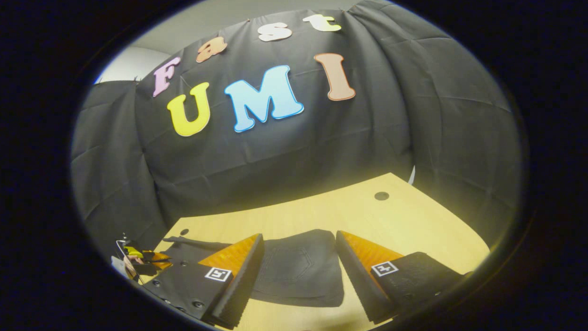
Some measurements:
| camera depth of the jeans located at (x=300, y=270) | 24.7 cm. |
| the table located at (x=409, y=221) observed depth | 30.3 cm. |
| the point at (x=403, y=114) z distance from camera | 60.1 cm. |
